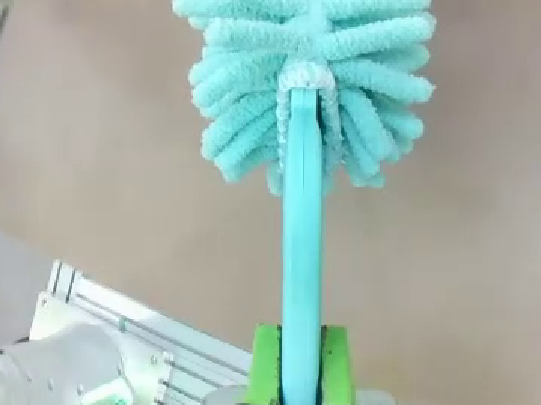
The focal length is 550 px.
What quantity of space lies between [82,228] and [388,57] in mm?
511

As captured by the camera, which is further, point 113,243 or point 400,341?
point 113,243

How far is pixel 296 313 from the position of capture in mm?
120

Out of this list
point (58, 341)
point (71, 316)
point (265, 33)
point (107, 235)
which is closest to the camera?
point (265, 33)

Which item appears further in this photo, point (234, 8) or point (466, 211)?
point (466, 211)

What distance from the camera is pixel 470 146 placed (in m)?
0.434

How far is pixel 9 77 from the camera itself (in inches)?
25.49

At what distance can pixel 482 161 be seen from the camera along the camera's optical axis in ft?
1.409

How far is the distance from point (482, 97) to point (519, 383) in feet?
0.796

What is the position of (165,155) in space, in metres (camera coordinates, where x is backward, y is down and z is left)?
(-0.544, -0.047, 0.107)

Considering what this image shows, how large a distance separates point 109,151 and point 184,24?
0.159 meters

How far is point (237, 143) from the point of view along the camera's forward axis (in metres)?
0.140

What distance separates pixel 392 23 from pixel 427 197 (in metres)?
0.342

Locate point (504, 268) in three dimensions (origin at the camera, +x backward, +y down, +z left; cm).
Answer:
(-41.6, 5.4, -19.1)

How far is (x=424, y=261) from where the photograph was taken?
44.1 cm

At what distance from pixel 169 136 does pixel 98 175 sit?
9.8 cm

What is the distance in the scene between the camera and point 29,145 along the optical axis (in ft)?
2.032

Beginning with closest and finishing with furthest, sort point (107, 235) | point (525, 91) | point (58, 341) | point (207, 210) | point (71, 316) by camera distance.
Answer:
point (525, 91) → point (207, 210) → point (107, 235) → point (58, 341) → point (71, 316)

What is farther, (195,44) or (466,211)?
(195,44)

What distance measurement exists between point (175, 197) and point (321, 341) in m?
0.421

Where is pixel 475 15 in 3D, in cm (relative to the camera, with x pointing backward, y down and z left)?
(-44.0, -16.5, -18.2)

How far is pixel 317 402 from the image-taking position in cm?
11.7

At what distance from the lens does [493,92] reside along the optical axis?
43.0 centimetres
